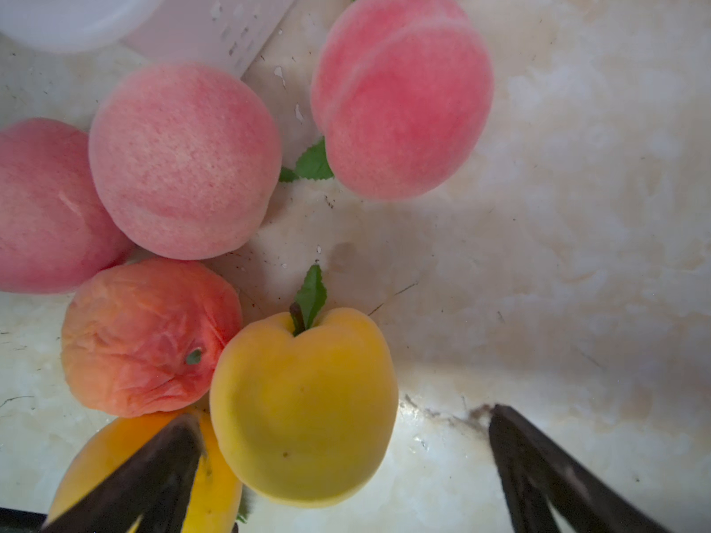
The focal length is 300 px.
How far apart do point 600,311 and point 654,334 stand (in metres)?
0.03

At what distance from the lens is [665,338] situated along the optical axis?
0.17 m

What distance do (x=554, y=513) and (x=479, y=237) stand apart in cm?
12.9

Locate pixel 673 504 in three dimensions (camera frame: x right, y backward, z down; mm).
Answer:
(174, -174, 122)

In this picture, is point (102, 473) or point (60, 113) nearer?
point (102, 473)

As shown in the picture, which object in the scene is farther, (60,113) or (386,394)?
(60,113)

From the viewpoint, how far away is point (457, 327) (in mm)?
180

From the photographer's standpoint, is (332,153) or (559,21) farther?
(559,21)

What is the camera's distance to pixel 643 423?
17.5 cm

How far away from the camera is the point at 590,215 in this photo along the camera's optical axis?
0.18 metres

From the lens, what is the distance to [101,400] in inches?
4.62

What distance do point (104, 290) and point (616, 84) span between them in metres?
0.29

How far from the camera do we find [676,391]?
0.17 meters

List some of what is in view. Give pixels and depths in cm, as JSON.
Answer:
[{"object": "plain yellow peach", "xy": [303, 405], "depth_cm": 11.0}]

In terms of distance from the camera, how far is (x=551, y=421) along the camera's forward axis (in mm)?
177

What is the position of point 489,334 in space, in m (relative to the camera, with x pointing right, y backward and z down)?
(0.078, -0.179, 0.037)

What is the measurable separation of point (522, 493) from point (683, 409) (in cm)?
16.6

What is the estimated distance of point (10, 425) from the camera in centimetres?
18.9
